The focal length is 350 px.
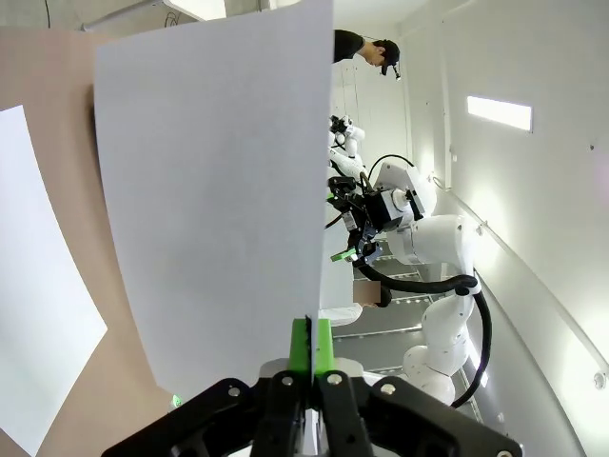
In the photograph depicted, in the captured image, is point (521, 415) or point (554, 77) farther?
point (521, 415)

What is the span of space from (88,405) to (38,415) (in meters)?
0.086

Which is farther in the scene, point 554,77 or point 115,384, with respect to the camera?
point 554,77

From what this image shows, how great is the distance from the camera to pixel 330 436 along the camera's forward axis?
0.079 meters

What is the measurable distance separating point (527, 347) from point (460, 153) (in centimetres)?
214.6

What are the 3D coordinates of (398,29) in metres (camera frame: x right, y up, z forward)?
(1.432, 3.092, 4.471)

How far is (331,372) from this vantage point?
0.354 ft

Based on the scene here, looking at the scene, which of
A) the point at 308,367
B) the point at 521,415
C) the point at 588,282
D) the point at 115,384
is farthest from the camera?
the point at 521,415

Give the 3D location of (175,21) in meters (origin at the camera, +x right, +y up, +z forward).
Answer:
(-1.097, 1.802, 2.412)

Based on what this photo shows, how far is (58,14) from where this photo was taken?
1.115 meters

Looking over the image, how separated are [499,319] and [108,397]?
337.7cm

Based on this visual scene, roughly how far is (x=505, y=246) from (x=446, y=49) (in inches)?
87.46

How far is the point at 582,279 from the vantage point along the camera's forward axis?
1.732 m

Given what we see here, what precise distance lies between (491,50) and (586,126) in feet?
4.209

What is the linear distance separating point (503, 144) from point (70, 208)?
10.137 ft

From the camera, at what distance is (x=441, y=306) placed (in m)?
0.726

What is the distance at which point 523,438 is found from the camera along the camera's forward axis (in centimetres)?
228.5

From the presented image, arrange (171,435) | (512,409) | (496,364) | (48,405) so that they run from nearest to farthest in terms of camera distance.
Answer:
(171,435) → (48,405) → (512,409) → (496,364)

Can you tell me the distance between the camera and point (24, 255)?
10.30 inches

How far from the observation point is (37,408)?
0.236m

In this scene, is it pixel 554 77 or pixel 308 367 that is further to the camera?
pixel 554 77

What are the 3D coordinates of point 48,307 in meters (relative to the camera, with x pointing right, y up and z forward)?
(-0.272, -0.079, 0.288)

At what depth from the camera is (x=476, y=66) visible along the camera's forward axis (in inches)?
107.03
